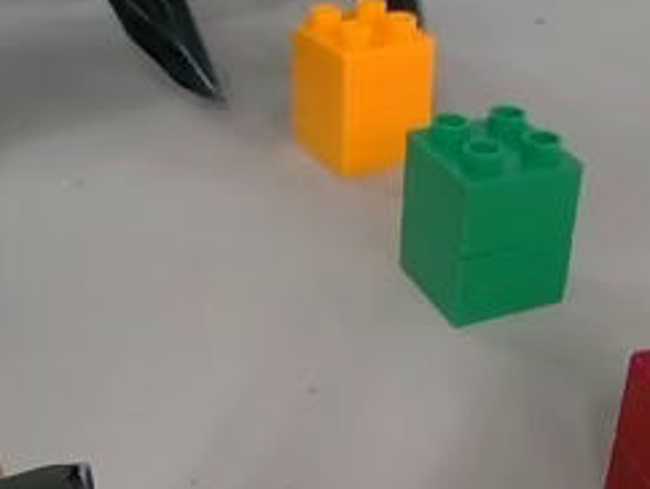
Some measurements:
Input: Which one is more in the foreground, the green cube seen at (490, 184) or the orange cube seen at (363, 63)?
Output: The green cube is closer.
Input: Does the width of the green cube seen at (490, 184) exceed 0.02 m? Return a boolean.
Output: true
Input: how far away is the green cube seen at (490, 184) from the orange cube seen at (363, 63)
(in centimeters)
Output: Estimated: 8.1 cm.
